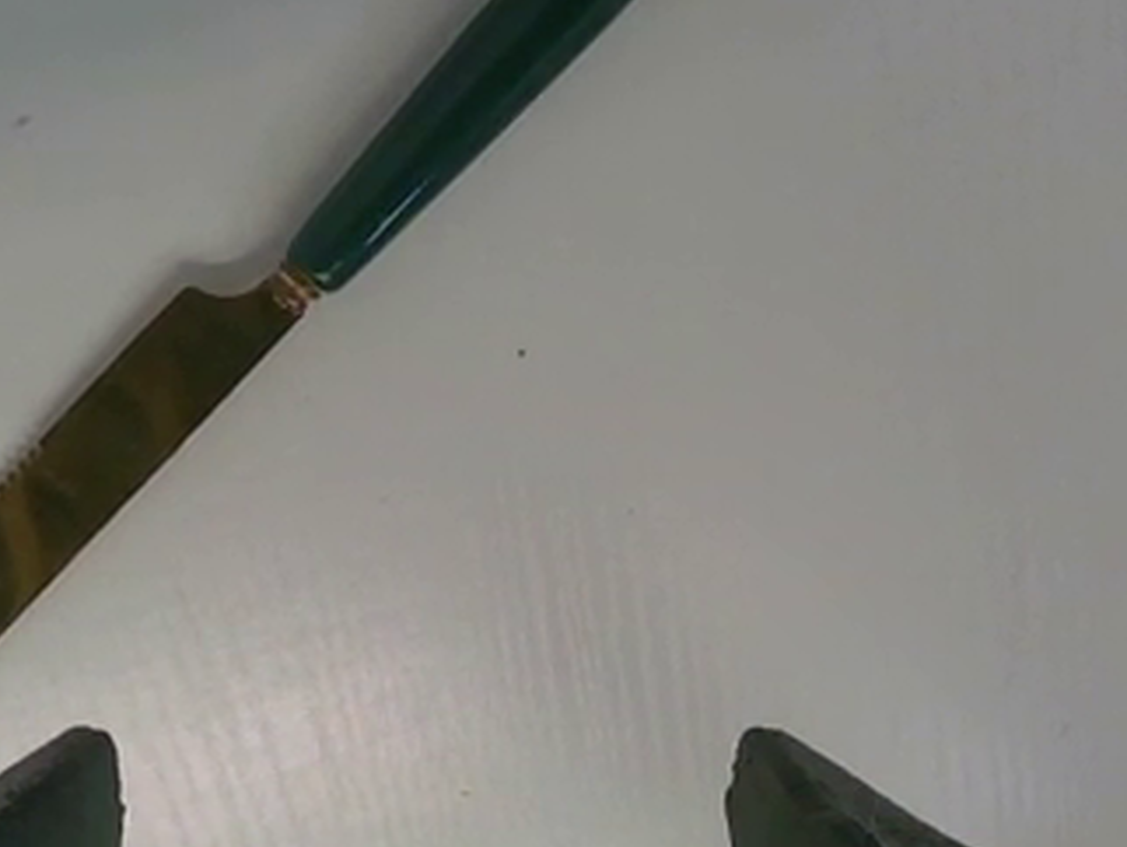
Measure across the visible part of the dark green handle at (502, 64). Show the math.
Actual size ≈ 1.3 cm
Endpoints: (465, 32), (533, 92)
Size in pixels = √((533 - 465)² + (92 - 32)²) = 91 px
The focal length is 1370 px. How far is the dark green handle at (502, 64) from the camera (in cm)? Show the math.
Depth = focal length · actual size / size in pixels = 1370 · 1.3 / 91 = 19.6 cm
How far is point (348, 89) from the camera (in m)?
0.199
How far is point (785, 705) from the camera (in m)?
0.265
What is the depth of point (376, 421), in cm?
22.0
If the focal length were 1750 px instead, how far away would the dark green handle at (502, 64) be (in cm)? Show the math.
Depth = focal length · actual size / size in pixels = 1750 · 1.3 / 91 = 25.0 cm
